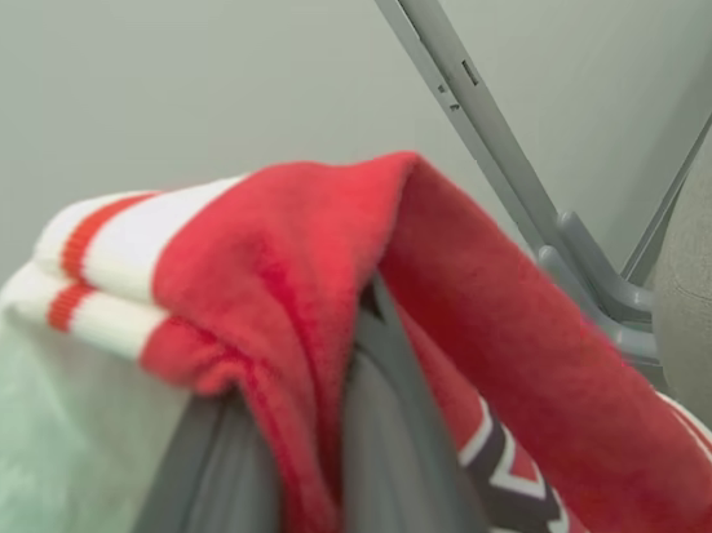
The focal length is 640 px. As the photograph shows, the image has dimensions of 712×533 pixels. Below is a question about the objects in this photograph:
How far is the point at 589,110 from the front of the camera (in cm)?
92.8

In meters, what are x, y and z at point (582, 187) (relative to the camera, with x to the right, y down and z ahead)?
(0.324, -0.116, 0.923)

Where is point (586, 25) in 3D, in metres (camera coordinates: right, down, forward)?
(0.338, -0.355, 0.911)

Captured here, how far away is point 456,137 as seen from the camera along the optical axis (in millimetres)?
762

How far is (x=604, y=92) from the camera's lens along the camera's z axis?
0.947 metres

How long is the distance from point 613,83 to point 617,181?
150 mm

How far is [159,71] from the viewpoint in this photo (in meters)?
0.511

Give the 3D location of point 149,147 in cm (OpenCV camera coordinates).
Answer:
(-17.4, -10.1, 51.0)

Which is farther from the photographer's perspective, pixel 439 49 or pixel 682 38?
pixel 682 38

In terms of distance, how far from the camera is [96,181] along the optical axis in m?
0.483

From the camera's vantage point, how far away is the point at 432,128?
732mm

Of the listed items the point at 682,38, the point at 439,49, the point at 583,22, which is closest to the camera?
the point at 439,49

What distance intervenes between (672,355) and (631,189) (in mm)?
482

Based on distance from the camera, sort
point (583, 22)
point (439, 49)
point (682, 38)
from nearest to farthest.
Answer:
1. point (439, 49)
2. point (583, 22)
3. point (682, 38)

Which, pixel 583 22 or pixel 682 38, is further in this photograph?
pixel 682 38

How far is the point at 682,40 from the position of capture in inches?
43.08

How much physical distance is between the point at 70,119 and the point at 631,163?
0.848m

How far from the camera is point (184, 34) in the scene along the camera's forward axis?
522 millimetres

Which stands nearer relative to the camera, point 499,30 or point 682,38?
point 499,30

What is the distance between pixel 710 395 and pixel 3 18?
0.650m

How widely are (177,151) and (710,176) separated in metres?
0.505

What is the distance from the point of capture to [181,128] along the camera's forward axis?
0.528m

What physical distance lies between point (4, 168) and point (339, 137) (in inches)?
12.95
